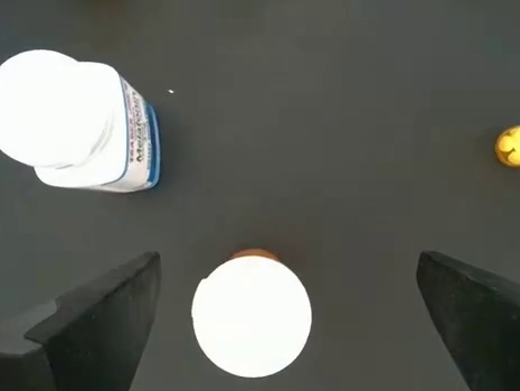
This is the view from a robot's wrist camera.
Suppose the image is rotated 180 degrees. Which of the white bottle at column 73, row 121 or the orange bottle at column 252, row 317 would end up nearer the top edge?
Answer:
the orange bottle
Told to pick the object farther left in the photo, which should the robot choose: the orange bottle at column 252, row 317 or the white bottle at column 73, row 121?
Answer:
the white bottle
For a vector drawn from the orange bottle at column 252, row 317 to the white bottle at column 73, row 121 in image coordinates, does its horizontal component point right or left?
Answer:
left
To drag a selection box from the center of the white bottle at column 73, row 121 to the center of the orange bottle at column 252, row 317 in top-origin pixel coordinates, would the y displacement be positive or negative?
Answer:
positive
